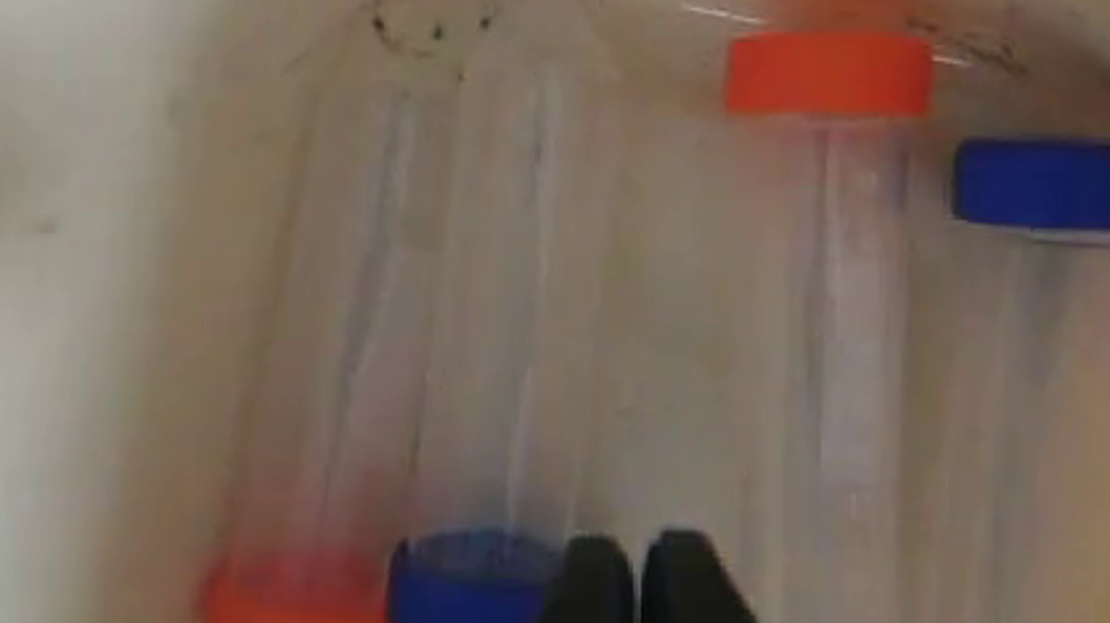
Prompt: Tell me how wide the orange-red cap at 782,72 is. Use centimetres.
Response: 1.4 centimetres

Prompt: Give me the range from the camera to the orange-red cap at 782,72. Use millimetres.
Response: 221 millimetres

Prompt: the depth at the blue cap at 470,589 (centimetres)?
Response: 25.1 centimetres

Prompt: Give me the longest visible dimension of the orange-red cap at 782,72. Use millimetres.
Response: 35 millimetres

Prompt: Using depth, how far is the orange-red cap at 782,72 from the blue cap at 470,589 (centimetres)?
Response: 11.4 centimetres

